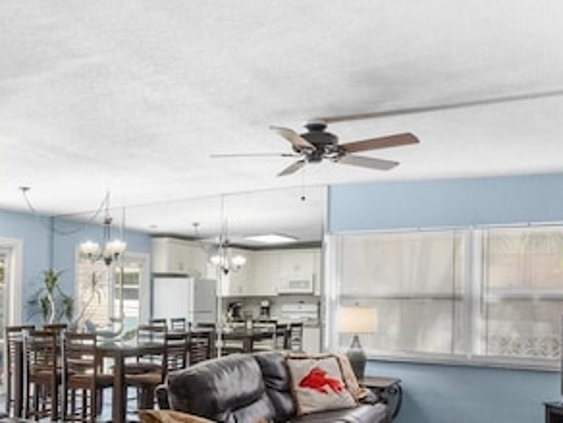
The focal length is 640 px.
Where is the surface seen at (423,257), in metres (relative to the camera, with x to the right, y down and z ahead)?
(1.32, 0.48, 6.47)

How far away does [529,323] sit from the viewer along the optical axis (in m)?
6.08

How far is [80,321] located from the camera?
8.59m

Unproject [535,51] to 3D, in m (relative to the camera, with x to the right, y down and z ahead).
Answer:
(1.12, -0.70, 3.29)

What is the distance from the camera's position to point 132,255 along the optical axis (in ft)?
31.6

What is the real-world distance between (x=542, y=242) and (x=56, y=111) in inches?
173

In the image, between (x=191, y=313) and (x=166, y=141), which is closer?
(x=166, y=141)

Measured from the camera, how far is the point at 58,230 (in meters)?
8.43

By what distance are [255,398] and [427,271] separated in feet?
8.27

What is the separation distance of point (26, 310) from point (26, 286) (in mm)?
302

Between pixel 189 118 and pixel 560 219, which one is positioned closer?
pixel 189 118

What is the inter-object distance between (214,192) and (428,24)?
4.22m

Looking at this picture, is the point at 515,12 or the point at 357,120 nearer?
the point at 515,12

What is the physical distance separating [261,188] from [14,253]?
135 inches

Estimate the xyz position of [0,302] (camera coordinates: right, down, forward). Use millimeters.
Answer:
(-3573, 1136, 7642)

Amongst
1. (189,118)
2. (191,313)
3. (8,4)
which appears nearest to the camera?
(8,4)

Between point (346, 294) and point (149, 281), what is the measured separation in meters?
4.27

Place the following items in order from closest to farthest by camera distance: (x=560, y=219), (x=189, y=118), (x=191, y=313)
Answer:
(x=189, y=118), (x=560, y=219), (x=191, y=313)

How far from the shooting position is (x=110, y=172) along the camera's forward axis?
5.76 metres

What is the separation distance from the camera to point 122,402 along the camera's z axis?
562 centimetres

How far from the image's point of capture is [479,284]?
247 inches

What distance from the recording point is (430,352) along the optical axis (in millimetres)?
6313

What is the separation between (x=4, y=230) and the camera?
300 inches
